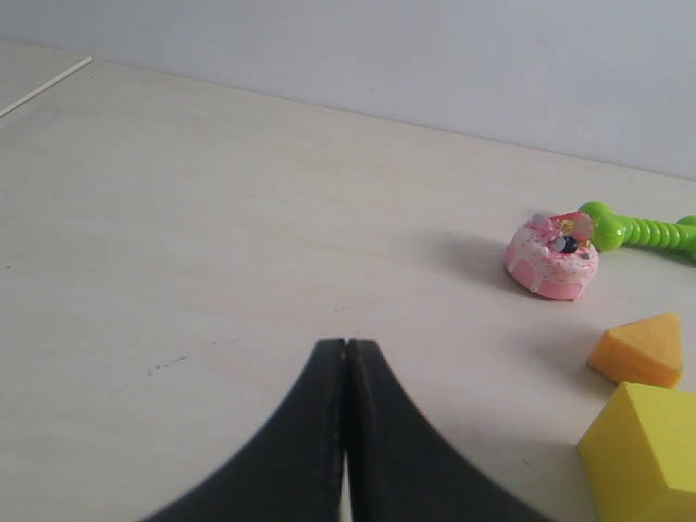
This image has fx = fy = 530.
| the spot at [355, 374] z distance from camera | 98 millimetres |
| the spot at [501, 476] z distance from camera | 289 millimetres |
| the spot at [51, 144] z distance from camera | 504 millimetres |
| the spot at [107, 122] z distance from camera | 556 millimetres |
